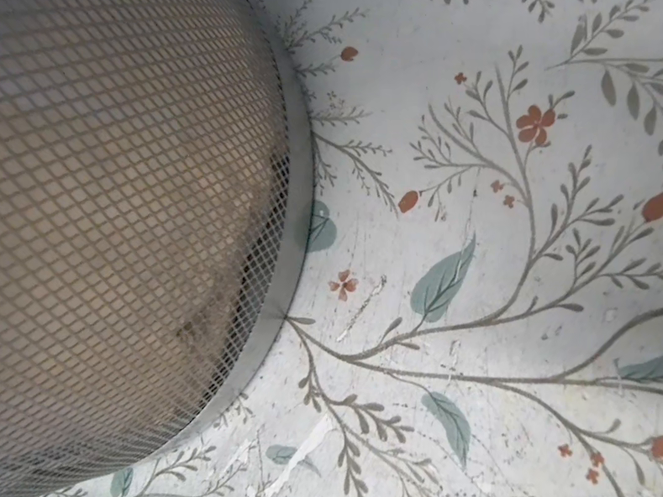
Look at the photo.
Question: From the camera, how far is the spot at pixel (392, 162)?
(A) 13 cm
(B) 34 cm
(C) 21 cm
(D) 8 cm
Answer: C

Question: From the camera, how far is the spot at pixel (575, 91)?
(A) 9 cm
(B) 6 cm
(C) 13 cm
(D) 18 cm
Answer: D

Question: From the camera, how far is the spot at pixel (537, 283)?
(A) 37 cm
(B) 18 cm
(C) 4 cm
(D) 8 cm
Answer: B

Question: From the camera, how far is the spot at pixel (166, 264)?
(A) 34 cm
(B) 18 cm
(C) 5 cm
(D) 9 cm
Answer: B

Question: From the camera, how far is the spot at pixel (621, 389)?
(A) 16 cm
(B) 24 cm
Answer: A

